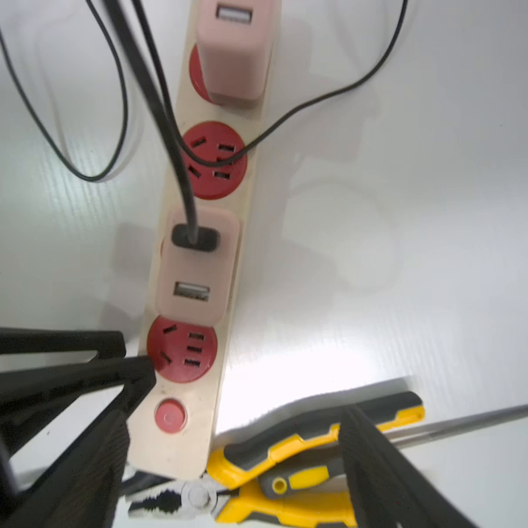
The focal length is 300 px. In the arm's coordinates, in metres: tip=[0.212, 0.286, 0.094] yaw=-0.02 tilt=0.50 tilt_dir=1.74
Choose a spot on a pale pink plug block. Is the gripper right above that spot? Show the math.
Pale pink plug block: at (236, 24)
Where the gripper would land: (247, 352)
Error right in the image ≈ -0.001 m
Error up in the image ≈ 0.127 m
Image right, in the arm's axes = (cos(yaw), sin(yaw)) = (cos(-0.02), sin(-0.02)) = (1.000, -0.020)
Image up, in the arm's axes = (-sin(yaw), cos(yaw)) = (0.020, 1.000)
Move = error right * image right + error up * image up = -0.001 * (1.000, -0.020) + 0.127 * (0.020, 1.000) = (0.002, 0.127) m
New position = tip + move = (0.212, 0.286) + (0.002, 0.127) = (0.214, 0.413) m
Length of the move = sqrt(0.002^2 + 0.127^2) = 0.127 m
Lined up (within 0.02 m)? 0.127 >= 0.02, so no
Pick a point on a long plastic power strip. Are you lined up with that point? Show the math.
Long plastic power strip: at (172, 455)
Where the gripper would land: (247, 352)
Error right in the image ≈ -0.039 m
Error up in the image ≈ -0.048 m
Image right, in the arm's axes = (cos(yaw), sin(yaw)) = (cos(-0.02), sin(-0.02)) = (1.000, -0.020)
Image up, in the arm's axes = (-sin(yaw), cos(yaw)) = (0.020, 1.000)
Move = error right * image right + error up * image up = -0.039 * (1.000, -0.020) + (-0.048) * (0.020, 1.000) = (-0.040, -0.047) m
New position = tip + move = (0.212, 0.286) + (-0.040, -0.047) = (0.172, 0.239) m
Length of the move = sqrt((-0.040)^2 + (-0.047)^2) = 0.062 m
Lined up (within 0.02 m)? 0.062 >= 0.02, so no
